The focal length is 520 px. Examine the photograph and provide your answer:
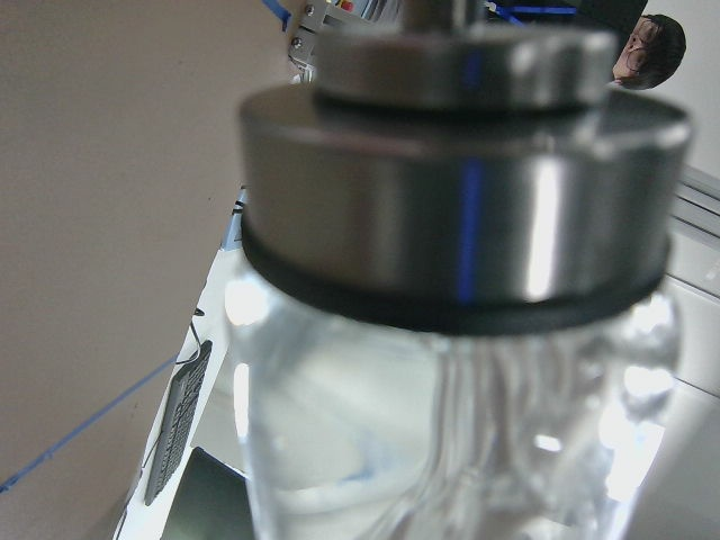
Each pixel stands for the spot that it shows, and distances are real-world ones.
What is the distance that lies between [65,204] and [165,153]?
10.1cm

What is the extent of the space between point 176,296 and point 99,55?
30.4cm

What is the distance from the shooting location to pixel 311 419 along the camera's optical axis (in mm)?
271

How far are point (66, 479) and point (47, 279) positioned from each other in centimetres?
26.2

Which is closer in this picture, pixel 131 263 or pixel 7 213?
pixel 7 213

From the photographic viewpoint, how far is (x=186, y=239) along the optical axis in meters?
0.50

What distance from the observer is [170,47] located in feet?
1.09

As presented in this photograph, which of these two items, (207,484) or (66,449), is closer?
(66,449)

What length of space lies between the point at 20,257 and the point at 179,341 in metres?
0.35

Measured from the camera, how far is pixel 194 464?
82.7cm

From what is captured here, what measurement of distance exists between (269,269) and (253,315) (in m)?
0.04

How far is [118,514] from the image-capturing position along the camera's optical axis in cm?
70.4

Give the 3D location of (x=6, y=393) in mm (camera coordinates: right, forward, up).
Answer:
(-224, 327, -79)

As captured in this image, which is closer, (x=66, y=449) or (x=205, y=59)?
(x=205, y=59)

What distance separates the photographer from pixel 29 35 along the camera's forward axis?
0.23 meters

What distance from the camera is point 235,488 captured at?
0.81m

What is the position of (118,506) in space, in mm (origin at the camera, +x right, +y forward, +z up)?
(-321, 686, -316)

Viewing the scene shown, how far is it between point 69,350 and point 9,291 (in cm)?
10.3

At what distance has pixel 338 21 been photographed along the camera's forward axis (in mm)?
508

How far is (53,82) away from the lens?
0.25 metres

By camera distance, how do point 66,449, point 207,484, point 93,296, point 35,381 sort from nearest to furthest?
point 35,381, point 93,296, point 66,449, point 207,484

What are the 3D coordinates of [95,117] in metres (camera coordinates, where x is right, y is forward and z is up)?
(-0.150, 0.292, 0.085)

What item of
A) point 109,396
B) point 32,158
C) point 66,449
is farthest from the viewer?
point 109,396
